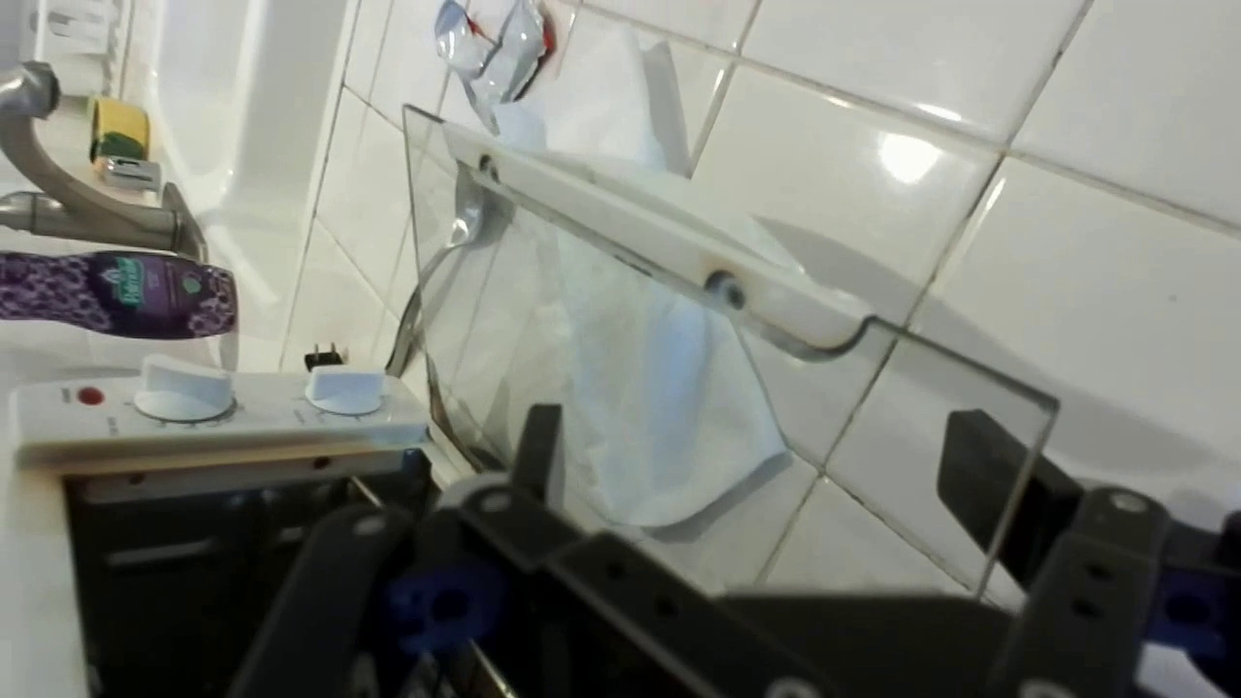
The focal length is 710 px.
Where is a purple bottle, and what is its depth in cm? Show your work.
Location: (127, 294)
Edge pixels: (115, 335), (121, 251)
Span in the image = √((121 - 115)² + (335 - 251)²) = 84 px
Real span ≈ 8.7 cm
Depth = focal length × real span / span in the image = 710 × 8.7 / 84 = 73.5 cm
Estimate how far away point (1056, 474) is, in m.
0.127
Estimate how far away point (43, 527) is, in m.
0.251
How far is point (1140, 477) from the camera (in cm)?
18.0
